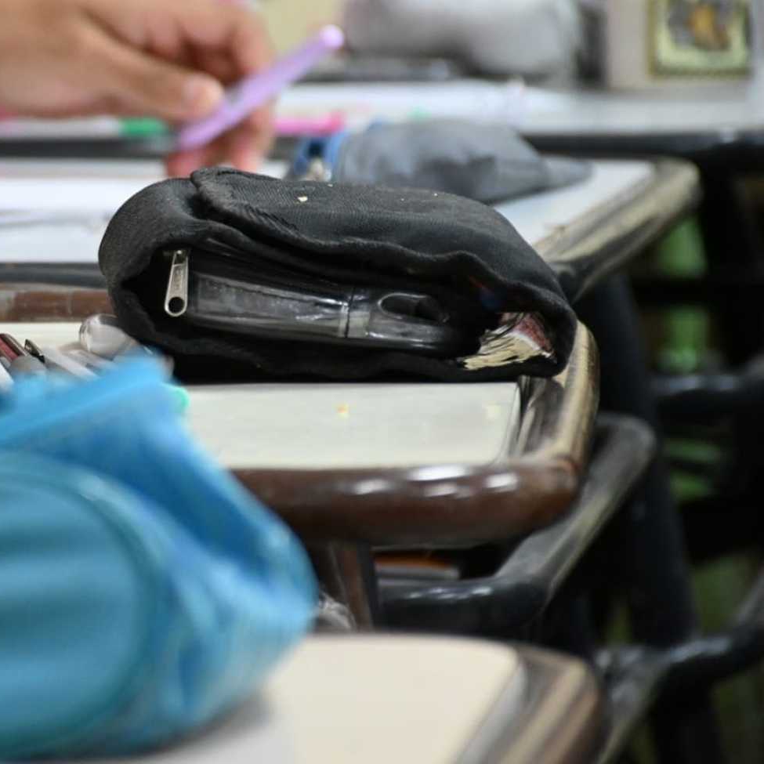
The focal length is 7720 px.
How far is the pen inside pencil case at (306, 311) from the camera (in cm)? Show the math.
Opposite edges: (165, 283), (481, 342)
Actual span ≈ 12.2 cm
Apparent span = √((481 − 165)² + (342 − 283)²) = 321 px
Depth = focal length × actual span ÷ apparent span = 7720 × 12.2 ÷ 321 = 293.4 cm
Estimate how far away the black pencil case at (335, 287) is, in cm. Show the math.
Opposite edges: (100, 269), (561, 284)
Actual span ≈ 17.5 cm
Apparent span = √((561 − 100)² + (284 − 269)²) = 461 px
Depth = focal length × actual span ÷ apparent span = 7720 × 17.5 ÷ 461 = 293.1 cm
